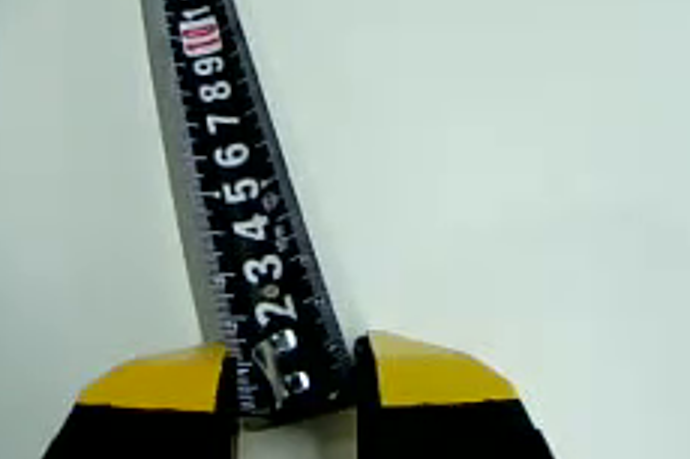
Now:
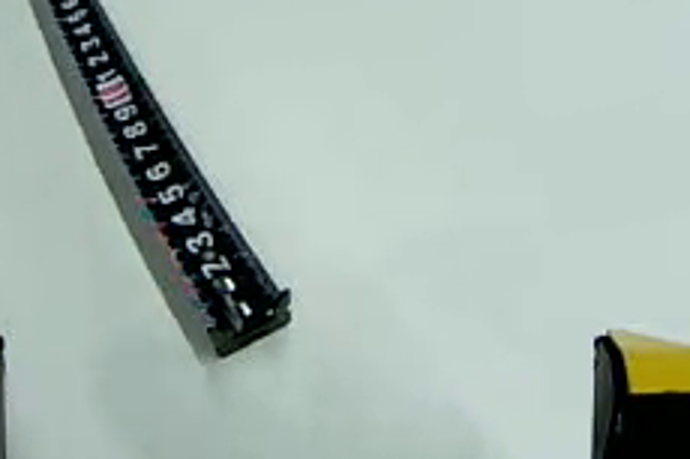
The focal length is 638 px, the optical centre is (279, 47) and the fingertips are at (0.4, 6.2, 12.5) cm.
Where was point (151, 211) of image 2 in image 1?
[208, 211]
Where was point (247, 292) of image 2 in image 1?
[310, 357]
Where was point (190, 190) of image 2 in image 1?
[268, 190]
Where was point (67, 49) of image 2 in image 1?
out of view
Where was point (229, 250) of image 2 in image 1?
[300, 291]
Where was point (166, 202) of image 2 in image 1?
[231, 201]
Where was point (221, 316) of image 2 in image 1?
[262, 385]
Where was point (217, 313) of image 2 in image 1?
[258, 380]
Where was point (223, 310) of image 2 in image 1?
[265, 379]
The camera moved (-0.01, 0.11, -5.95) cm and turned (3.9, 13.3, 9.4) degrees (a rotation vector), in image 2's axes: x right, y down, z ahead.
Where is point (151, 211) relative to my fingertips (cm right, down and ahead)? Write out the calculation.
Same point in image 1: (208, 211)
Lens distortion: small
With the camera's turn undone = (208, 211) rotated by (-3.9, -13.3, -9.4) degrees = (83, 291)
Shift in y = 291 − 211 = 80 px
Pixels from centre = 291 − 47 = 244 px
Depth = (focal length × move down − pixels from centre × move ahead) / shift = (638 × 0.11 − 244 × (-5.95)) / 80 = (70.18 − (-1451.8)) / 80 = 1521.98 / 80 = 19.0 cm
Right of the camera ≈ -3.9 cm
Down from the camera ≈ 5.1 cm
From the fingertips = (right, down, depth) − fingertips = (-3.9, 5.1, 19.0) − (0.4, 6.2, 12.5) = (-4.3, -1.1, 6.5) cm
Between the fingers? no
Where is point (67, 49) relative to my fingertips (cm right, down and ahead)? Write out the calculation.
Same point in image 1: out of view, so can't triangulate
Depth by eye ≈ 24.9 cm
Right of the camera ≈ -8.6 cm
Down from the camera ≈ 0.1 cm
From the fingertips = (right, down, depth) − fingertips = (-8.6, 0.1, 24.9) − (0.4, 6.2, 12.5) = (-9.0, -6.1, 12.4) cm
Between the fingers? no
